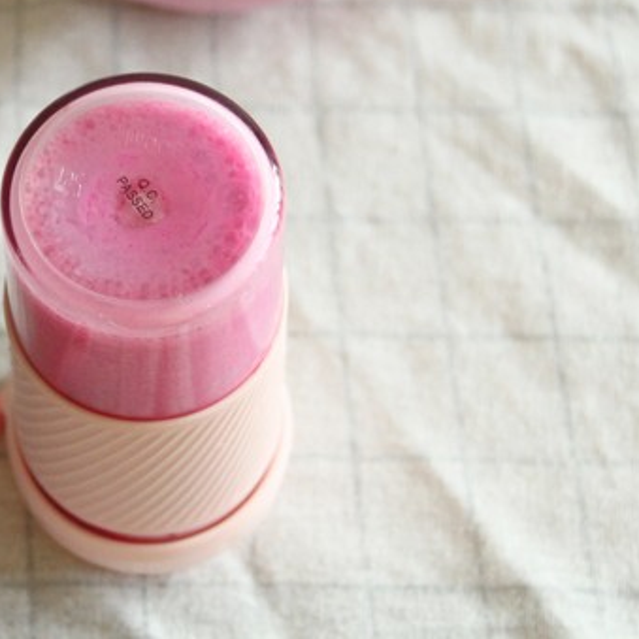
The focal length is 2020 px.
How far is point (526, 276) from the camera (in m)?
0.706
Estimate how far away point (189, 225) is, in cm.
57.0
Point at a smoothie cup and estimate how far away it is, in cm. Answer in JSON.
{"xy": [146, 311], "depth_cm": 55.7}
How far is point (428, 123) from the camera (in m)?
0.728
